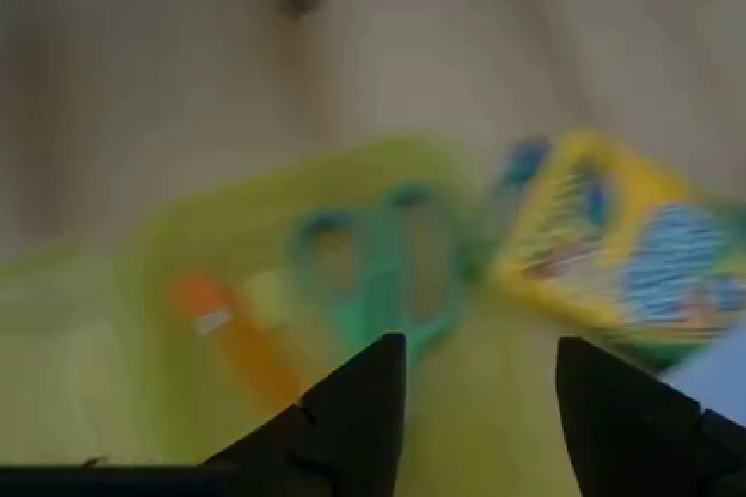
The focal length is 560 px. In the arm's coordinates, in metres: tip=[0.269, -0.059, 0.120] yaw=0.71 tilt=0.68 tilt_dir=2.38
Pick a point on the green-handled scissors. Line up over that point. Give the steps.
Green-handled scissors: at (370, 306)
Going straight down, the gripper lands at: (491, 414)
Error right in the image ≈ -0.049 m
Error up in the image ≈ 0.043 m
Image right, in the arm's axes = (cos(yaw), sin(yaw)) = (cos(0.71), sin(0.71)) = (0.758, 0.652)
Image up, in the arm's axes = (-sin(yaw), cos(yaw)) = (-0.652, 0.758)
Move = error right × image right + error up × image up = -0.049 × (0.758, 0.652) + 0.043 × (-0.652, 0.758) = (-0.065, 0.001) m
Goal = tip + move = (0.269, -0.059) + (-0.065, 0.001) = (0.204, -0.058) m
Distance to move = √((-0.065)² + 0.001²) = 0.065 m
Lined up before the move (within 0.02 m)? 0.065 ≥ 0.02, so no
